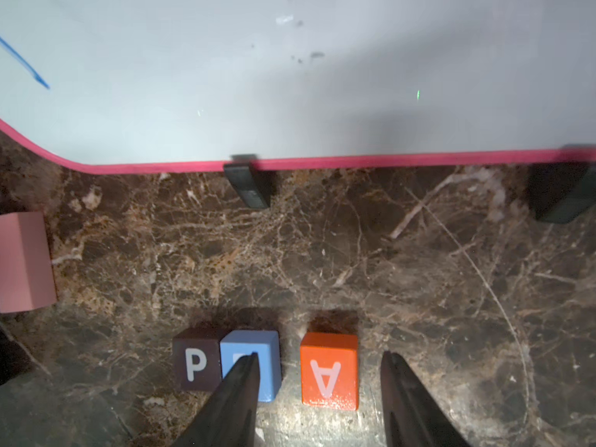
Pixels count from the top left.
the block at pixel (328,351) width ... 3 cm
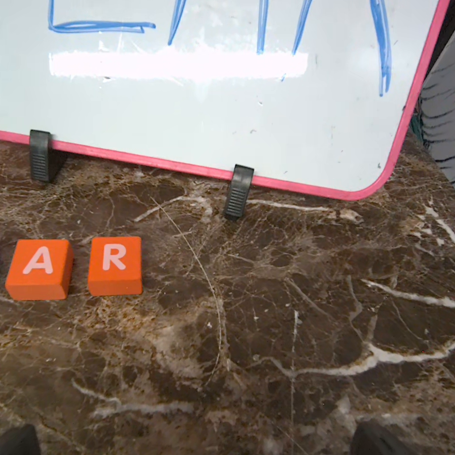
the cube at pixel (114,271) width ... 3 cm
